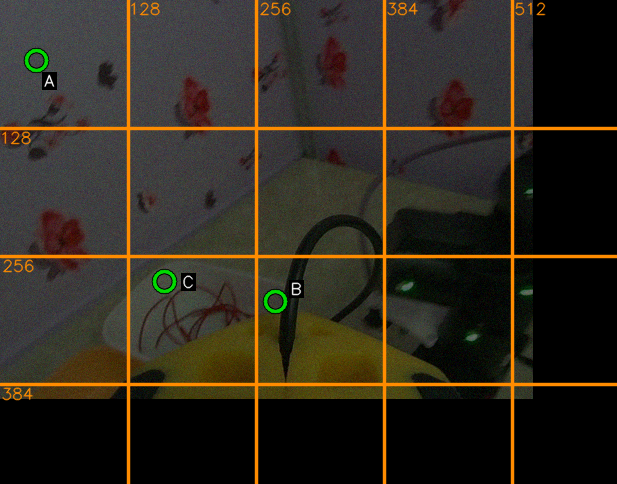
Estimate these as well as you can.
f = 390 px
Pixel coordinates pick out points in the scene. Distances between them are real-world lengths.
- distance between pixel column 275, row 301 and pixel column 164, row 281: 17.8 cm
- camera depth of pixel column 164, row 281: 60.0 cm
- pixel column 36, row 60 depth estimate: 55.0 cm
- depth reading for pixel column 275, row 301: 53.9 cm
